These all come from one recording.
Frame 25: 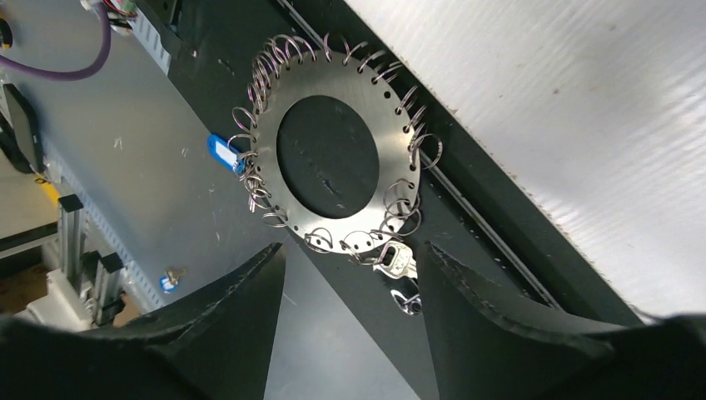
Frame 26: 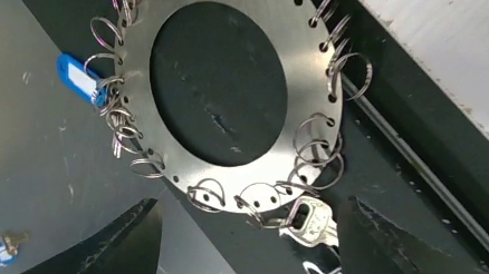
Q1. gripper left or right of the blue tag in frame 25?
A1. right

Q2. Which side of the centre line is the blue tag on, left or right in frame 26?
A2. left

